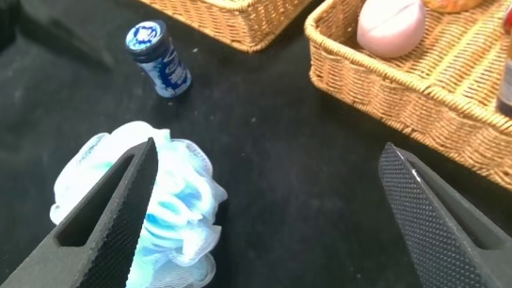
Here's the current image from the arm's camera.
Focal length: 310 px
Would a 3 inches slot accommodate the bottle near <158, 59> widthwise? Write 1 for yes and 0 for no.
1
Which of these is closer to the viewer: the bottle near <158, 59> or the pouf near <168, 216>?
the pouf
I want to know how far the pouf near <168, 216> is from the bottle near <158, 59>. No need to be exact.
8 inches
